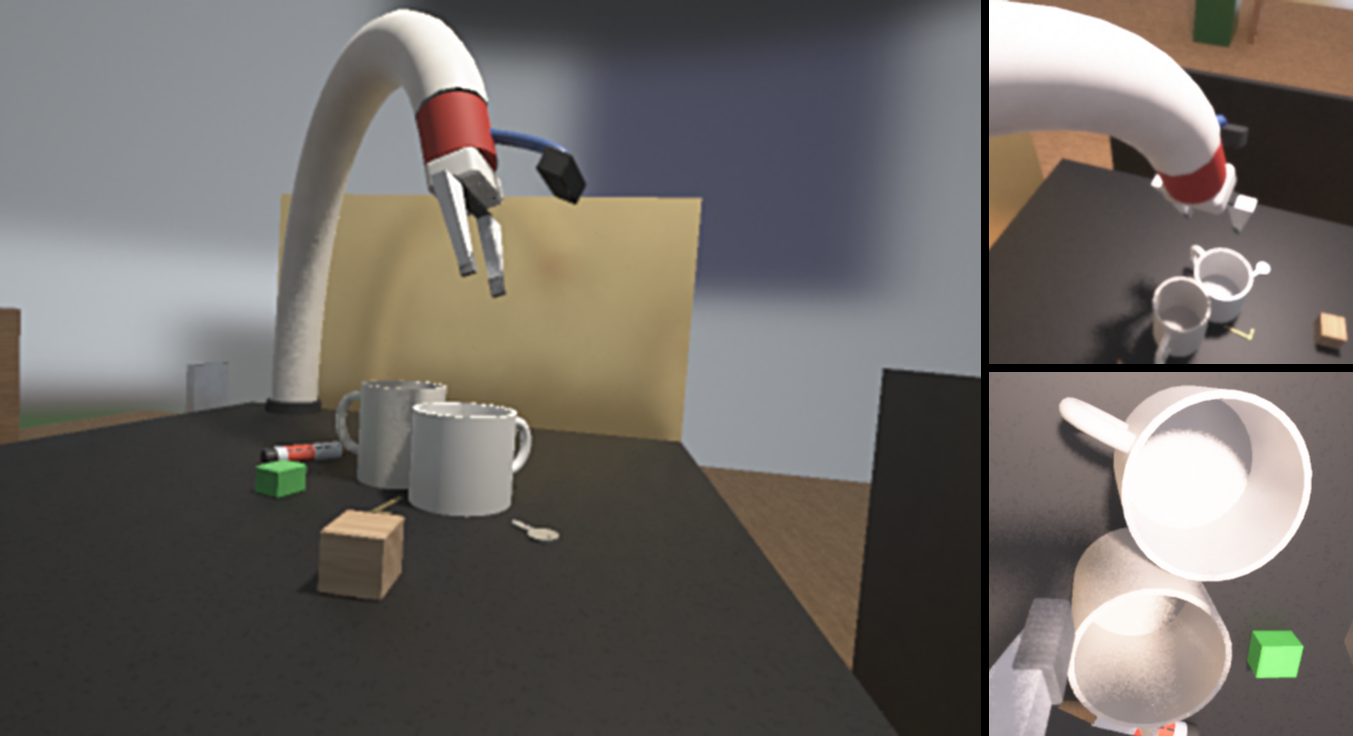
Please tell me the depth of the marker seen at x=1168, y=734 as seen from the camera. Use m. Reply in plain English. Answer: Estimated at 0.347 m.
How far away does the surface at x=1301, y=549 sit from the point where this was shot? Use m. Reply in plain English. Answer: The camera is 0.327 m from the surface at x=1301, y=549.
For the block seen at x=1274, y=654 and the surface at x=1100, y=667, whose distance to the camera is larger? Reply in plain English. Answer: The block seen at x=1274, y=654.
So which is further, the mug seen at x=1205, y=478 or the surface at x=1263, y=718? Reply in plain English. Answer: That's the surface at x=1263, y=718.
